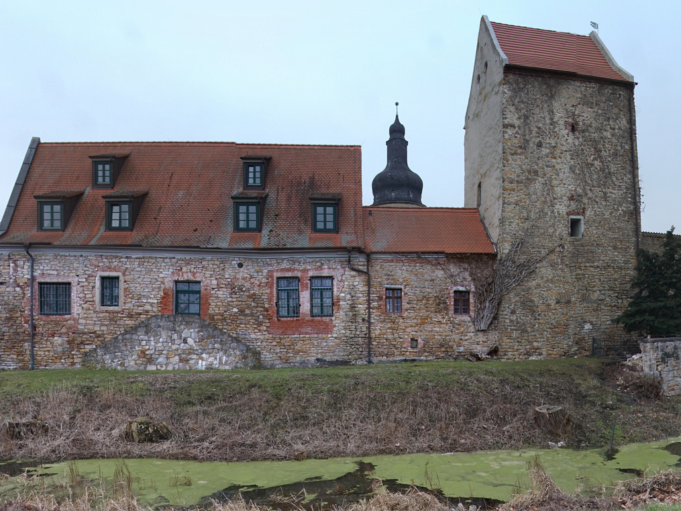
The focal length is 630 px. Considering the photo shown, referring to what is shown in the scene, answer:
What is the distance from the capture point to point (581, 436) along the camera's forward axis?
1364 centimetres

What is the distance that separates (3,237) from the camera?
786 inches

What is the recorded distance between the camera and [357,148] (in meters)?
22.6

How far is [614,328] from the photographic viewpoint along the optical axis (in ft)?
64.6

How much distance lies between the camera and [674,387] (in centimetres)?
1665

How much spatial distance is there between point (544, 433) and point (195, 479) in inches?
298

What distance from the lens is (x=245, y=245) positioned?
781 inches

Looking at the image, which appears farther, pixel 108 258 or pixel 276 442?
pixel 108 258

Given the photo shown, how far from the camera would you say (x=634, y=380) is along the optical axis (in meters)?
16.8

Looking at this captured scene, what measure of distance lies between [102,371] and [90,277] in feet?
11.4

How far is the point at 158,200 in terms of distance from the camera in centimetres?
2126

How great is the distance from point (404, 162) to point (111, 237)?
55.4ft

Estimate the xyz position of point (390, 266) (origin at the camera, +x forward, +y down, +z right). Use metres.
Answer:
(19.98, 0.34, 1.65)

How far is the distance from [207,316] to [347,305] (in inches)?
169

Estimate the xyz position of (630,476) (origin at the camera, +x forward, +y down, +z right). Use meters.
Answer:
(10.24, 3.73, 4.91)

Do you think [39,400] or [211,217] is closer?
[39,400]

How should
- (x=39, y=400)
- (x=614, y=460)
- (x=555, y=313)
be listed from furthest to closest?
(x=555, y=313) > (x=39, y=400) > (x=614, y=460)

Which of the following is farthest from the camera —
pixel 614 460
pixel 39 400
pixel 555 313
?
pixel 555 313

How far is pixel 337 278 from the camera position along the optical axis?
19.8 m

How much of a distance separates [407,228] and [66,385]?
11.1 meters

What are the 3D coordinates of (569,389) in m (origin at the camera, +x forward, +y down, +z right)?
(15.76, 3.45, 5.92)

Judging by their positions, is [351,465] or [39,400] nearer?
[351,465]

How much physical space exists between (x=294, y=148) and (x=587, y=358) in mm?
12174
